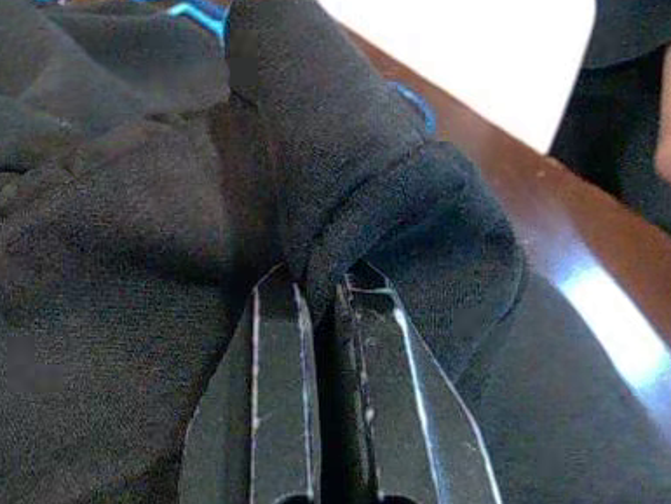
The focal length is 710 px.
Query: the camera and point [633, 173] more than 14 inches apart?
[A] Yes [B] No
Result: A
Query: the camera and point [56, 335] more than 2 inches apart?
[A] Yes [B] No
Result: A
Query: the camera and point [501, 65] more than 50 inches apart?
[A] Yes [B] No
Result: B
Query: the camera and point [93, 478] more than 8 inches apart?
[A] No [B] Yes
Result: A
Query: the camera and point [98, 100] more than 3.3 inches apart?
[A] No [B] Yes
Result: B
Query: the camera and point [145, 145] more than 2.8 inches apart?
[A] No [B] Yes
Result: B
